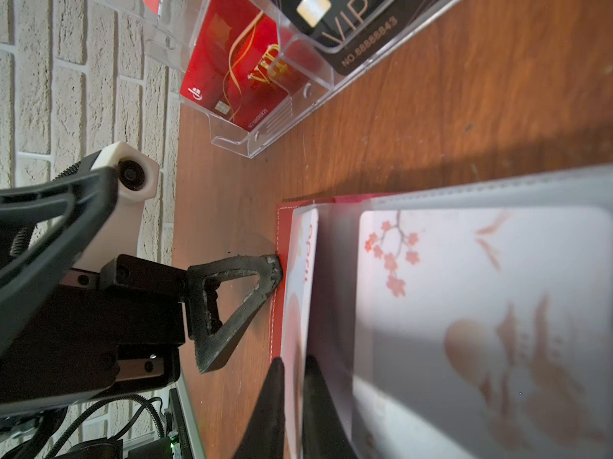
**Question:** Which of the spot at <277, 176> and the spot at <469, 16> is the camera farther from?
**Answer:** The spot at <277, 176>

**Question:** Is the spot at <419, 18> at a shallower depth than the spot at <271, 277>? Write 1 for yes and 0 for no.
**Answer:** 1

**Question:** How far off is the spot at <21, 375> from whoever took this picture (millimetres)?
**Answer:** 89 millimetres

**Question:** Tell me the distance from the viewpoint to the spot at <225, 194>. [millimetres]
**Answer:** 251 millimetres

